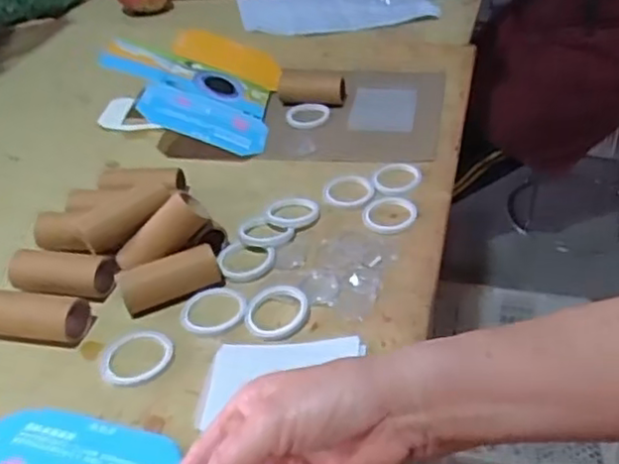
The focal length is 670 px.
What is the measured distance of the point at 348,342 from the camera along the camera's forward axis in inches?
18.81

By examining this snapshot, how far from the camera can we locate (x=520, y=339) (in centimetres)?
34.7

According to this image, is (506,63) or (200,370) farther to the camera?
(506,63)

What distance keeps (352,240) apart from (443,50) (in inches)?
16.81

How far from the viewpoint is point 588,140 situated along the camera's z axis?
140.6 cm

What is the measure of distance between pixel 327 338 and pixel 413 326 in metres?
0.06

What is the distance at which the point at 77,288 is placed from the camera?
1.774 feet

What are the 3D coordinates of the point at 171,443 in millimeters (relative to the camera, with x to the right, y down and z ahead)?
(-85, 132, 433)

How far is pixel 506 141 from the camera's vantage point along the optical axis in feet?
4.60

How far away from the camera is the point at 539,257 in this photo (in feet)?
5.59

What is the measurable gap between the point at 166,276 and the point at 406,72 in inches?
17.29

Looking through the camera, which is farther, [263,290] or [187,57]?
[187,57]

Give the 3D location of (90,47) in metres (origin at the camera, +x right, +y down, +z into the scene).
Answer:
(-0.290, -0.248, 0.931)

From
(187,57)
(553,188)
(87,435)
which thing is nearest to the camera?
(87,435)

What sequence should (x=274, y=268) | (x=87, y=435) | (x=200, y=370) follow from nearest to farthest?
1. (x=87, y=435)
2. (x=200, y=370)
3. (x=274, y=268)

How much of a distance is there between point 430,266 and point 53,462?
29.2 centimetres

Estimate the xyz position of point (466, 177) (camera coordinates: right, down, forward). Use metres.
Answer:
(0.349, -0.120, 1.451)

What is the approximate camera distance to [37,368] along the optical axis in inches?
19.58

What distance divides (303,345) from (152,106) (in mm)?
326

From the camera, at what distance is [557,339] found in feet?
1.14

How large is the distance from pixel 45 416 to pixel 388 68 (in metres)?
0.57

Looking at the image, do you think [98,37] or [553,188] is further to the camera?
[553,188]

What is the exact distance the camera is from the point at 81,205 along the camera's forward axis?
598mm
